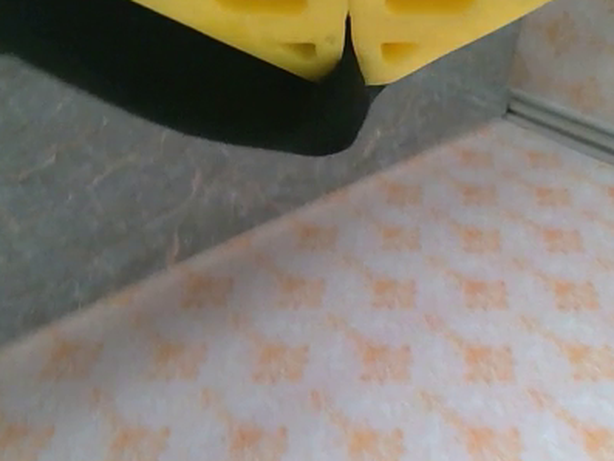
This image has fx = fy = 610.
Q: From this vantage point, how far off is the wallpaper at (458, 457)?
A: 0.452 m
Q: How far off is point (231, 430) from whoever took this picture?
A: 0.480 m
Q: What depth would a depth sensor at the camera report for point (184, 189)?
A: 0.590 m
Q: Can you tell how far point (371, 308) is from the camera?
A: 0.592 m
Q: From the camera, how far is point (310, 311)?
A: 0.590 m
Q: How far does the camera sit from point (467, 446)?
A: 0.460 m
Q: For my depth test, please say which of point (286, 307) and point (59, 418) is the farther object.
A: point (286, 307)
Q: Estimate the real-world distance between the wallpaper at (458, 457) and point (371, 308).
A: 0.179 m
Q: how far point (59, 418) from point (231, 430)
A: 0.143 m
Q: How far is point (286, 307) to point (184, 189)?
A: 0.150 m
